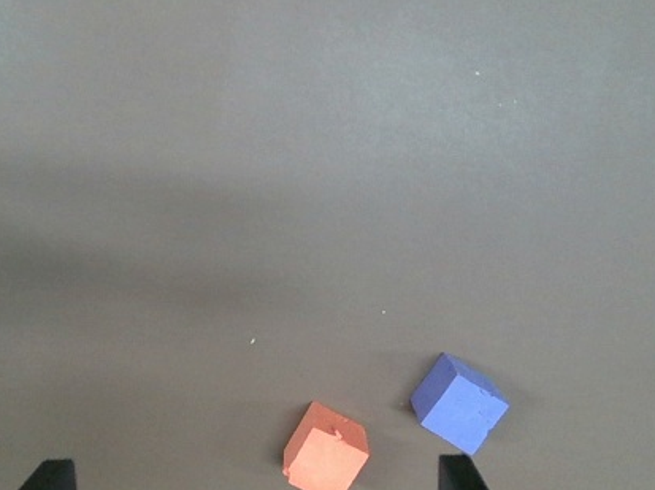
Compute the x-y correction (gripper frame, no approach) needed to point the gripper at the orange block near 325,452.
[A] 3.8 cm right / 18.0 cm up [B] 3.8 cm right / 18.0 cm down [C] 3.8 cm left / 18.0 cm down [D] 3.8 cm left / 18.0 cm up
[B]
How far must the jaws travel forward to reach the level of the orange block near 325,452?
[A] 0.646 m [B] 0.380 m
[B]
